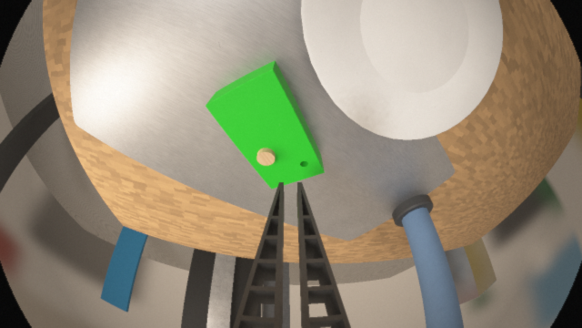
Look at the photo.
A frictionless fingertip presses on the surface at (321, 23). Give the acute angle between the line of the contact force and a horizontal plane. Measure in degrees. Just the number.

69

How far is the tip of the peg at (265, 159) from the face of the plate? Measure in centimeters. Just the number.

0.6

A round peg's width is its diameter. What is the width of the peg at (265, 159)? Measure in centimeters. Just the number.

1.7

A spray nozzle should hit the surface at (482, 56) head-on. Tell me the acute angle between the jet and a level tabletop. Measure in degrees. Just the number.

69

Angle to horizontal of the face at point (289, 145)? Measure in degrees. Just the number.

0

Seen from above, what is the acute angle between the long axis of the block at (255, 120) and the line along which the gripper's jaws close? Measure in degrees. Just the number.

66

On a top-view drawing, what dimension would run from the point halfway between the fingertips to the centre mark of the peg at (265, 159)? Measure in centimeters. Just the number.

3.4

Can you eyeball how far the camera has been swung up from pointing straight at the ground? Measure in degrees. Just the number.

44

